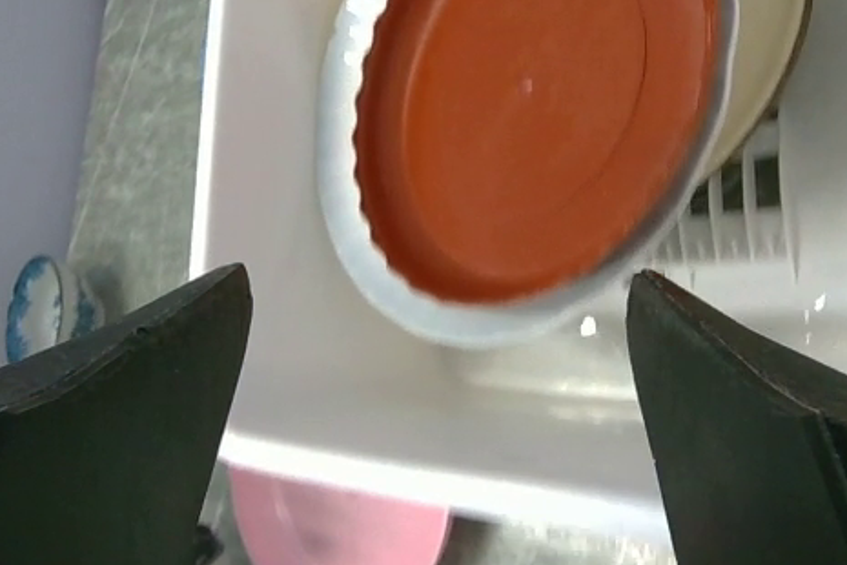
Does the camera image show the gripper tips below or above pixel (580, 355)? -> In the camera image, the gripper tips are above pixel (580, 355).
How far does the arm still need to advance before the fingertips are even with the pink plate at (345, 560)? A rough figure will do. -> About 0.03 m, forward only.
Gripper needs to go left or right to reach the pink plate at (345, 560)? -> It's left for the pink plate at (345, 560).
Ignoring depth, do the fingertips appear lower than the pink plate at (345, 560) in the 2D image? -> No.
